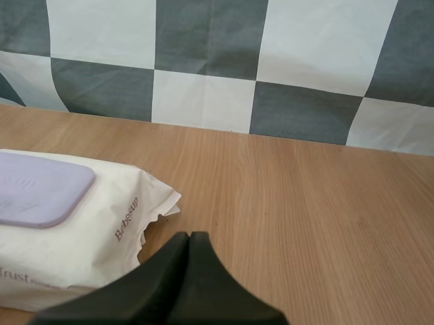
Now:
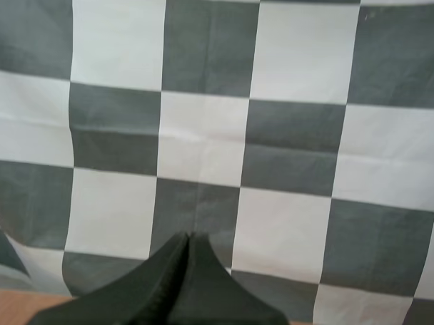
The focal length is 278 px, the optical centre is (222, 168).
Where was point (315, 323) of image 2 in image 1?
[347, 146]
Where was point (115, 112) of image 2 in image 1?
out of view
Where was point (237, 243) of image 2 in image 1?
[265, 44]
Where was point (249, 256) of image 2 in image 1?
[279, 61]
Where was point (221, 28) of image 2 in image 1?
out of view
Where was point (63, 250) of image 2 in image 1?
[50, 57]
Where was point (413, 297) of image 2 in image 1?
out of view
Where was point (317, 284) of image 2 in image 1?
[361, 98]
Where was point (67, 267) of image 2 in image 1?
[59, 79]
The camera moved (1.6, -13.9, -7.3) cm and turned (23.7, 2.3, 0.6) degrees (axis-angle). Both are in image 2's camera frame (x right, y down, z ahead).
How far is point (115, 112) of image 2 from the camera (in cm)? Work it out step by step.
In image 1: out of view, so can't triangulate
Depth ≈ 48.0 cm
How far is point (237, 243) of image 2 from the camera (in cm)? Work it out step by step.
In image 1: (265, 44)
Lens distortion: small
With the camera's turn undone = (265, 44) rotated by (-23.7, -2.3, -0.6) degrees = (250, 166)
Shift in y = 166 − 243 = -77 px
Pixels from centre = 166 − 168 = -2 px
Depth = (focal length × move down − pixels from centre × move ahead) ÷ shift = (278 × (-13.9) − (-2) × (-7.3)) ÷ (-77) = (-3864.2 − 14.6) ÷ (-77) = -3878.8 ÷ (-77) = 50.4 cm
